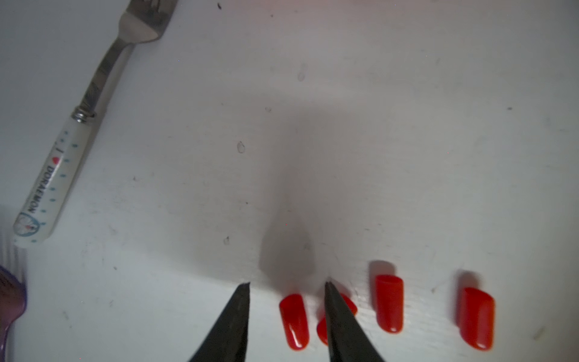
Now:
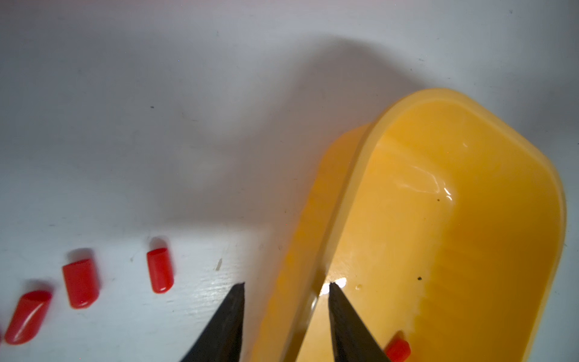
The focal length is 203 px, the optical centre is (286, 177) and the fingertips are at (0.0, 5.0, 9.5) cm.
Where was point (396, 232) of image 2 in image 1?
out of view
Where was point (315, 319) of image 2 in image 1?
out of view
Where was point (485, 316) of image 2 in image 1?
out of view
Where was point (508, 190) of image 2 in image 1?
out of view
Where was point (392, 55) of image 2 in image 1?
out of view
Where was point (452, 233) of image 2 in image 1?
out of view
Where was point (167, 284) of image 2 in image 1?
[487, 341]
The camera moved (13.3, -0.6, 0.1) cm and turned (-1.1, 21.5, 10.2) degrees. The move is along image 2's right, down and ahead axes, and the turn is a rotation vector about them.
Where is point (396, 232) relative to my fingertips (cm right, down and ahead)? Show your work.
Same point in image 1: out of view, so can't triangulate
Estimated depth ≈ 16.7 cm
Right of the camera ≈ 9.1 cm
Down from the camera ≈ 4.2 cm
From the fingertips = (right, down, depth) - fingertips = (9.1, 4.2, 16.7) - (0.0, 5.0, 9.5) = (9.1, -0.8, 7.2) cm
Is that point where the fingertips would close? no
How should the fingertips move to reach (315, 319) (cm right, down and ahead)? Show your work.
Same point in image 1: out of view, so can't triangulate
Estimated depth ≈ 15.5 cm
Right of the camera ≈ 2.2 cm
Down from the camera ≈ 10.1 cm
From the fingertips = (right, down, depth) - fingertips = (2.2, 10.1, 15.5) - (0.0, 5.0, 9.5) = (2.2, 5.1, 6.0) cm
Is that point where the fingertips would close? no
